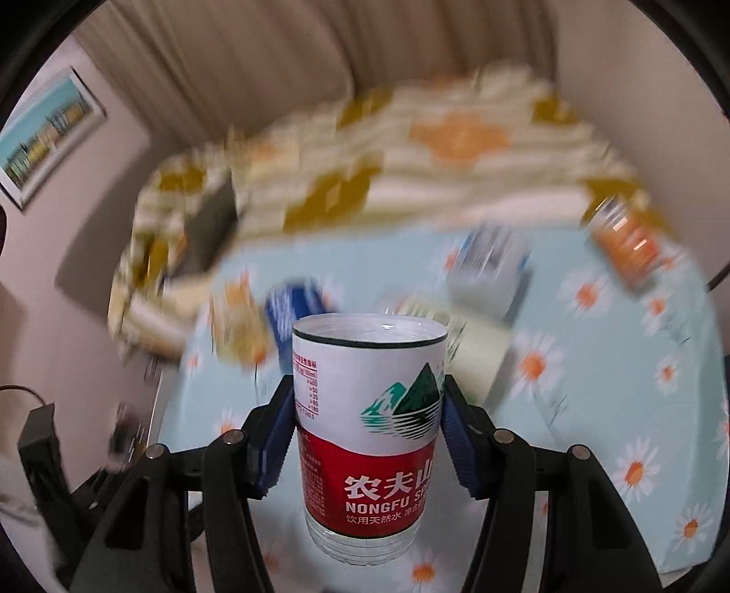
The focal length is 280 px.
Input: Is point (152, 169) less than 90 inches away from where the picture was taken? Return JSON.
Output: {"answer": true}
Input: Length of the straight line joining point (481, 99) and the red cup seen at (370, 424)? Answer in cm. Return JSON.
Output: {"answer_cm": 116.7}
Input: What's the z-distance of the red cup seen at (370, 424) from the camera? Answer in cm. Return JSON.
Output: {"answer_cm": 8.6}
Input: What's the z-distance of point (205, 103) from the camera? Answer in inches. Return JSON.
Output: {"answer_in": 42.7}
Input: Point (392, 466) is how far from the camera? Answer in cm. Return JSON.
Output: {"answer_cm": 8.9}
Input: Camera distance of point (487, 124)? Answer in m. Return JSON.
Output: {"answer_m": 0.675}
